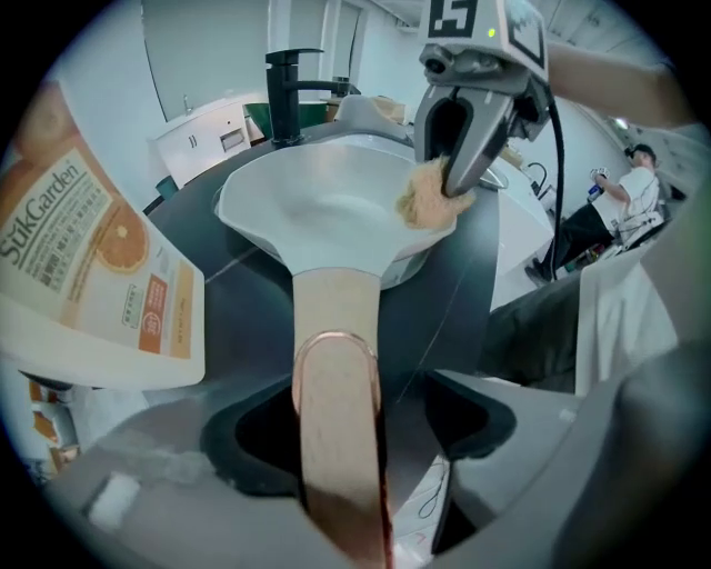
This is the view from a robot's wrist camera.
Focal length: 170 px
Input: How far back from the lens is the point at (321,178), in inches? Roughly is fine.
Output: Somewhere near 10 in.
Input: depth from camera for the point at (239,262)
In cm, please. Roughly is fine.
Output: That's 14 cm.
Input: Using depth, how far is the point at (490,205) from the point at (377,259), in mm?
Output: Somewhere around 297 mm.
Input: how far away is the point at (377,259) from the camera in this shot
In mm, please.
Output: The camera is 118 mm from the point at (377,259).
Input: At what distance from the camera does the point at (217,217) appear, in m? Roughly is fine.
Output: Roughly 0.16 m from the viewpoint.
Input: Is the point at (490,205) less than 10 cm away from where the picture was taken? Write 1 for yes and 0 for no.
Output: 0
